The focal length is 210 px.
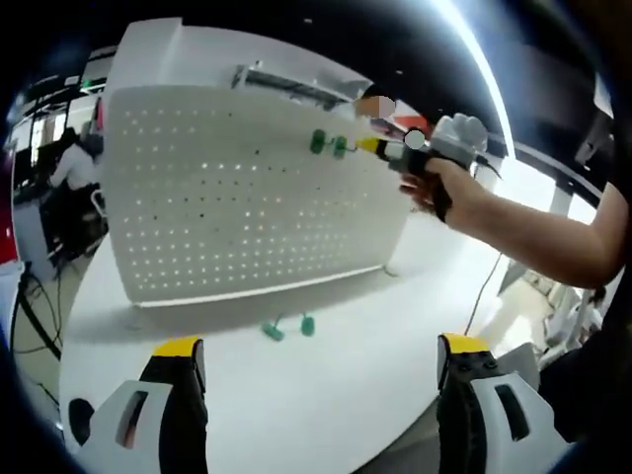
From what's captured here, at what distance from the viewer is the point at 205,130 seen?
23.0cm

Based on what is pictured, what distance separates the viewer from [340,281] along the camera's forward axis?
0.540 meters

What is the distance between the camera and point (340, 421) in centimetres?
21.5

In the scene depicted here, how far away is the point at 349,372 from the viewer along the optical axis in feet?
0.983

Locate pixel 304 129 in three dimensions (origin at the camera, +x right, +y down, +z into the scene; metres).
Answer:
(-0.024, -0.183, 0.309)

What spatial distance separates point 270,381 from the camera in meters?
0.257

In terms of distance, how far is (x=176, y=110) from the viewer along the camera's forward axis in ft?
0.622

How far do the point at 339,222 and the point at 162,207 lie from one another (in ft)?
1.140

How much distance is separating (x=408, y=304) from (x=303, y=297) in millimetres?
280

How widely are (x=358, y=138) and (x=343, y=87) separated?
312.6 centimetres

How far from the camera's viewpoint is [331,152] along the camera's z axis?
0.358 metres

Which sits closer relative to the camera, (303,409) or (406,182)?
(303,409)

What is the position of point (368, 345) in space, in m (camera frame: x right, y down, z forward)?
(0.096, 0.199, 0.363)

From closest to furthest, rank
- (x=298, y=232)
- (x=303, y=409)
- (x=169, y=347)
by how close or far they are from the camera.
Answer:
(x=169, y=347) → (x=303, y=409) → (x=298, y=232)

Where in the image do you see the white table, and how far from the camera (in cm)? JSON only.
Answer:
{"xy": [346, 395], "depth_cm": 25.9}

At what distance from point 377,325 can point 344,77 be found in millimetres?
3473

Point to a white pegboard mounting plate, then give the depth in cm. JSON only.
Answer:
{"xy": [227, 197], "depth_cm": 29.9}

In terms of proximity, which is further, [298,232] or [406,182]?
[298,232]

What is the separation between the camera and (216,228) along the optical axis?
31.3 centimetres
